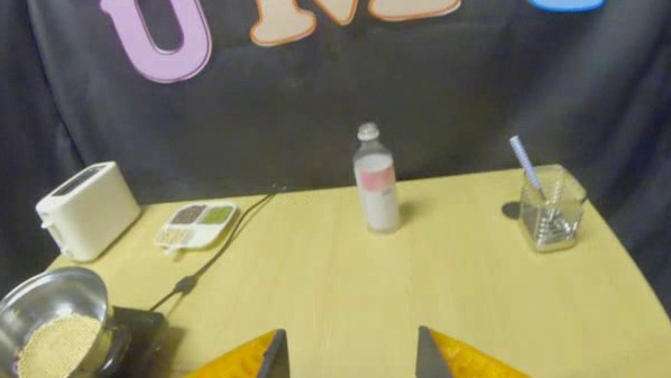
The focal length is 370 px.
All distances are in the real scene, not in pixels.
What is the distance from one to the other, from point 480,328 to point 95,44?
0.99m

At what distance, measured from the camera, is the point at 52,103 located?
2.584 feet

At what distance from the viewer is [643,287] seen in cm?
32.4

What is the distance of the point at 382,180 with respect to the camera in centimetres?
54.6

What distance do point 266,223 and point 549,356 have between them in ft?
1.81

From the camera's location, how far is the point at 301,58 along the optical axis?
66.1 cm

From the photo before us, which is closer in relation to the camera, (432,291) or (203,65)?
(432,291)

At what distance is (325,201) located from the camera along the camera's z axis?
730mm

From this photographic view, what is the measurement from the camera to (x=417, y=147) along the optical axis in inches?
28.65

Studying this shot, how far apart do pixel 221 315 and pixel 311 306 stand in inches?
5.30

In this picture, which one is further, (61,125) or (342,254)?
(61,125)

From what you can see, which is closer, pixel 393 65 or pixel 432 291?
pixel 432 291

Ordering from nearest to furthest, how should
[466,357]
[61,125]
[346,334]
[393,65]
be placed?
[466,357], [346,334], [393,65], [61,125]

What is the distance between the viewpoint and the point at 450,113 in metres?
0.67

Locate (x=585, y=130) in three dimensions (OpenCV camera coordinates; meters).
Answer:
(0.524, -0.139, 0.619)

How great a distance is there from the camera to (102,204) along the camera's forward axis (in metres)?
0.72

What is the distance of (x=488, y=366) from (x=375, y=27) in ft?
2.12

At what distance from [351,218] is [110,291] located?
493 millimetres

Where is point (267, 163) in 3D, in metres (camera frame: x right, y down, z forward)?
(-0.155, -0.066, 0.808)

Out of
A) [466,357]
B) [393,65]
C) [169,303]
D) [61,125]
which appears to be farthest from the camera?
[61,125]

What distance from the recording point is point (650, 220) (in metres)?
0.59

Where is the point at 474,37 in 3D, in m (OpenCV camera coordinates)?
(0.255, -0.320, 0.579)

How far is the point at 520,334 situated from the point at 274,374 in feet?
1.12
